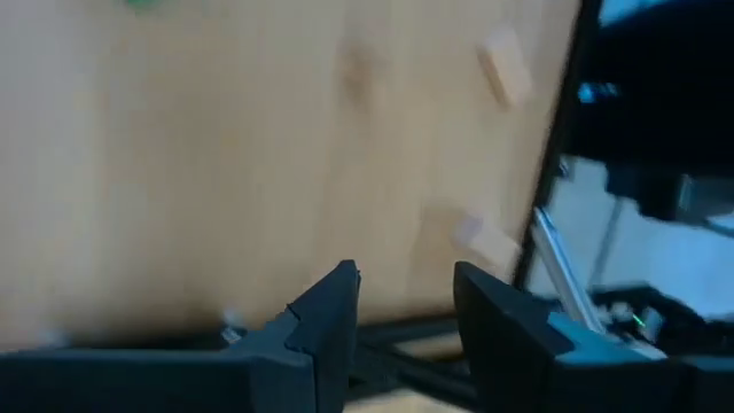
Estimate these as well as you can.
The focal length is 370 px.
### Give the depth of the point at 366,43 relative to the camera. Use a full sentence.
The point at 366,43 has a depth from the camera of 26.6 centimeters.

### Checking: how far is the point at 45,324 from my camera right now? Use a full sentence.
From the look of it, the point at 45,324 is 22.3 centimeters from the camera.

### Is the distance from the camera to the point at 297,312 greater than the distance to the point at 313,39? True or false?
False

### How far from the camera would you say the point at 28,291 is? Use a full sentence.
From the lens, the point at 28,291 is about 21.5 centimeters away.

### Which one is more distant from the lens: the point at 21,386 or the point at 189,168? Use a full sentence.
Between the point at 21,386 and the point at 189,168, the object deeper in the scene is the point at 189,168.

